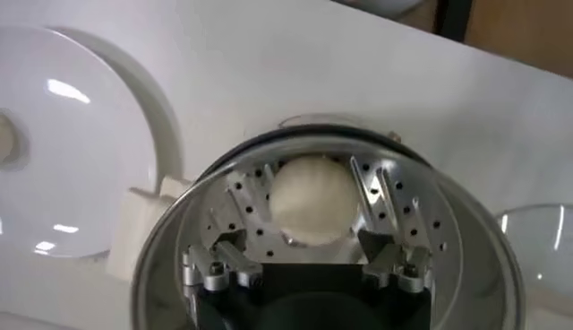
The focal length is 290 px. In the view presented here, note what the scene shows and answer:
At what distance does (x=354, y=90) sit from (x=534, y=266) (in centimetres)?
38.8

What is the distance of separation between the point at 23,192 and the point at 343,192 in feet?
1.583

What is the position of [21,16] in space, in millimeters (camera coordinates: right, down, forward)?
(-337, -188, 368)

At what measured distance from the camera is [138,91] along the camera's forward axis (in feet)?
1.284

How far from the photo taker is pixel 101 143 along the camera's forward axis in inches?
16.03

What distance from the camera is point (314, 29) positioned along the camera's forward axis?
36.6cm

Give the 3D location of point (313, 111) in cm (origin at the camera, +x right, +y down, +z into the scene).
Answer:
(3.2, -7.3, 39.4)

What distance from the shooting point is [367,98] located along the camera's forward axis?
0.387 metres

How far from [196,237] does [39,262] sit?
37.6 cm

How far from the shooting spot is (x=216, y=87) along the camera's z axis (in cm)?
38.8

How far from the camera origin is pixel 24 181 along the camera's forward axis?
1.404ft

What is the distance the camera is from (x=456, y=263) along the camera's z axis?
0.282 metres

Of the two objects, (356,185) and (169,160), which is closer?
(356,185)

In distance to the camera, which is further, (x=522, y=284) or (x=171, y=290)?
(x=171, y=290)

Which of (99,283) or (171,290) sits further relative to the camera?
(99,283)

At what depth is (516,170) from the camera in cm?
40.8

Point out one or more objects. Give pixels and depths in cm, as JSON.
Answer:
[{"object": "baozi", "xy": [309, 199], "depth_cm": 22.6}]

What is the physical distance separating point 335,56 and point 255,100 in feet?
0.386
